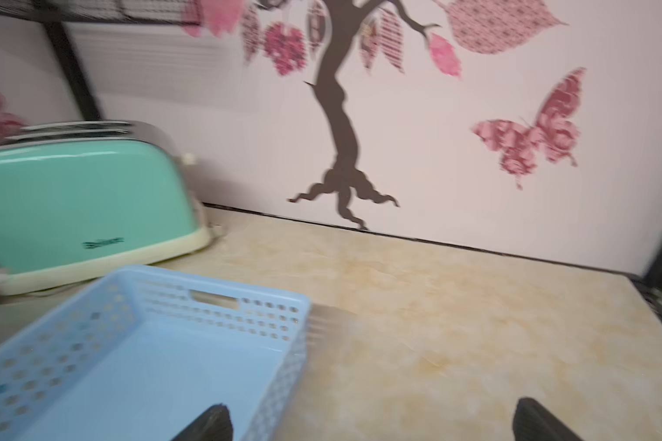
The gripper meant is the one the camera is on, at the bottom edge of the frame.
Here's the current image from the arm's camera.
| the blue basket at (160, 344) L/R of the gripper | left |
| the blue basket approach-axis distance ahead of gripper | 0.21 m |
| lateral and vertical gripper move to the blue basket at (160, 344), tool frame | left 0.27 m / down 0.17 m |
